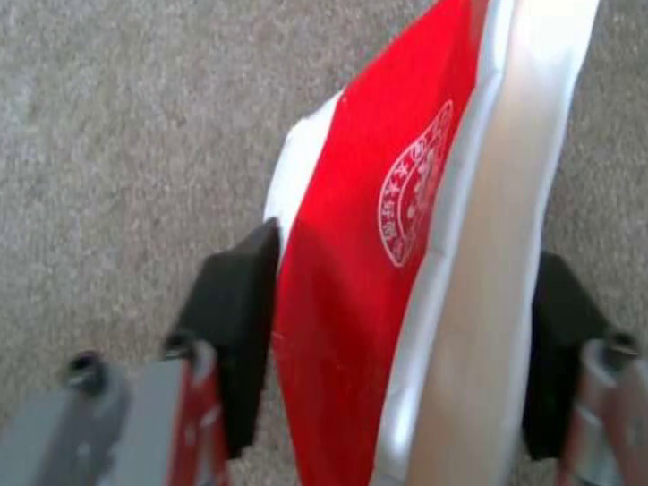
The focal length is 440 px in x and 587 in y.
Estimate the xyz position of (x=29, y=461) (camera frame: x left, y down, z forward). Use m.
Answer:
(0.043, 0.024, 0.064)

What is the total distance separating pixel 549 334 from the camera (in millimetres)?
86

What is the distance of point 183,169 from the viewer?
0.17m

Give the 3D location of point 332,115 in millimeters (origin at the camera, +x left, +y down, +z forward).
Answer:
(-3, -31, 143)

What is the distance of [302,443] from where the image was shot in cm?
12.0

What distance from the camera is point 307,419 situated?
0.393 ft

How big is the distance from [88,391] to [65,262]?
0.10 meters

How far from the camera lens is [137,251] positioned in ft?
0.53

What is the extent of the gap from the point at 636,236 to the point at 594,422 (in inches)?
4.16

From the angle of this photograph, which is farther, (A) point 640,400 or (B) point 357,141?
(B) point 357,141

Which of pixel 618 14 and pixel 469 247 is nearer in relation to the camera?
pixel 469 247

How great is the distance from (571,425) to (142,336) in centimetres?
13.3

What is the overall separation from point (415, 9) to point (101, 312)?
15.5 cm

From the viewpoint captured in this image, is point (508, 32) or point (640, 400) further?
point (508, 32)

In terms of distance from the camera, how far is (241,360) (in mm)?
84

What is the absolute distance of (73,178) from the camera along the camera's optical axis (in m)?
0.17

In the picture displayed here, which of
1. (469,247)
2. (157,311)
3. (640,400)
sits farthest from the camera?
(157,311)

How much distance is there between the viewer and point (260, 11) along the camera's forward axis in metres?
0.19

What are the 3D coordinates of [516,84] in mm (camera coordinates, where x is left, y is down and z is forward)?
(-40, -25, 90)

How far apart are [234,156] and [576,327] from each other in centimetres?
12.8

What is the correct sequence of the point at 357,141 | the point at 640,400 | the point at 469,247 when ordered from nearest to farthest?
the point at 640,400 → the point at 469,247 → the point at 357,141

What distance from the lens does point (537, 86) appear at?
0.296 ft

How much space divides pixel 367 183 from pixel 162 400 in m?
0.07
